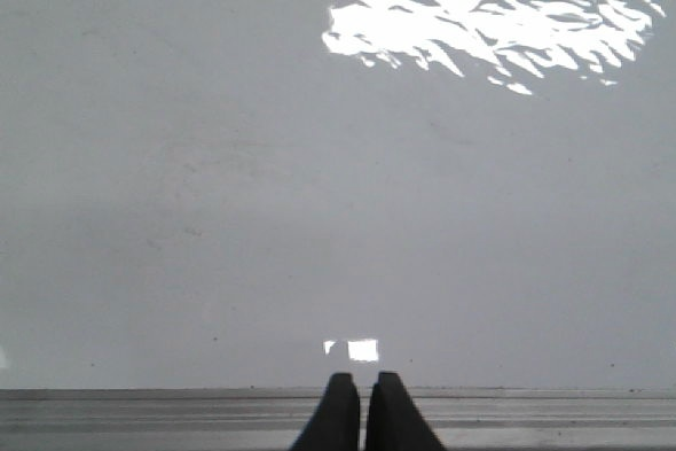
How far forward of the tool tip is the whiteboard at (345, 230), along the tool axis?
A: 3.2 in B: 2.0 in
A: 3.2 in
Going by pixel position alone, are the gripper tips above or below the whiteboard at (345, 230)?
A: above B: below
B: below
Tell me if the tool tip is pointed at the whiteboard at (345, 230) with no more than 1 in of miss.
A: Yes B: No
A: Yes
